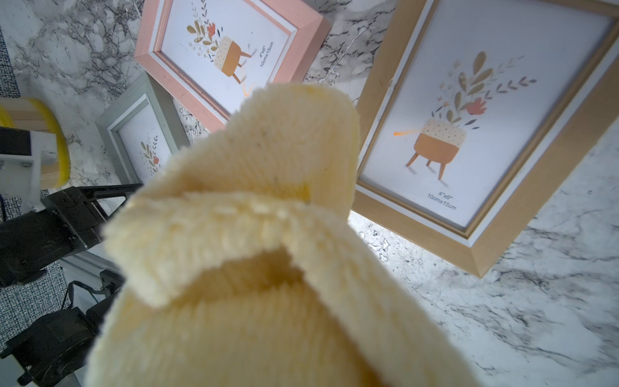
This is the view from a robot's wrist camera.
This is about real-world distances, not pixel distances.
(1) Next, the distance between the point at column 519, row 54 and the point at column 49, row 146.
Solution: 646 mm
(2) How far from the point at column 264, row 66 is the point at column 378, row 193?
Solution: 154 mm
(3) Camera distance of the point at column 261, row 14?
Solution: 197 mm
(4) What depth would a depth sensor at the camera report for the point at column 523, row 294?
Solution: 182 mm
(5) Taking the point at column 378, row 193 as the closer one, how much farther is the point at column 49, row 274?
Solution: 358 mm
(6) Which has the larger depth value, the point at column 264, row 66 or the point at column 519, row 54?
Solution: the point at column 264, row 66
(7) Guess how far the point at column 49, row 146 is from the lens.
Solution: 388 mm
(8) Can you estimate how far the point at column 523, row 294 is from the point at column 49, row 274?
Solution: 922 mm
